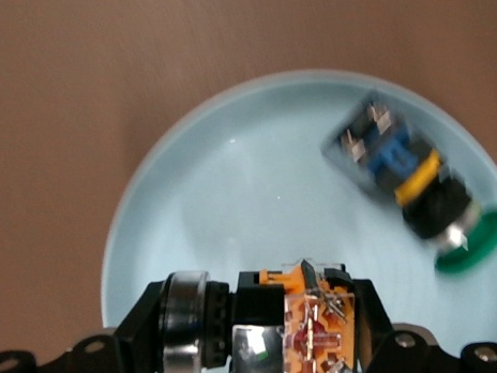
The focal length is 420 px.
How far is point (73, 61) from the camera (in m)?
0.205
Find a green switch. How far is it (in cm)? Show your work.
Pixel: (412, 184)
Endpoints: (347, 118), (486, 255)
Apparent span = sqrt((486 - 347)**2 + (255 - 118)**2) = 195 px
Physical span ~ 7.8 cm
Distance = focal length * physical span / apparent span = 420 * 7.8 / 195 = 16.8 cm
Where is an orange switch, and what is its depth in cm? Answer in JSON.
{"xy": [312, 334], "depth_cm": 12.9}
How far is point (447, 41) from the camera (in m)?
0.205
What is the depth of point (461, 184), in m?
0.167
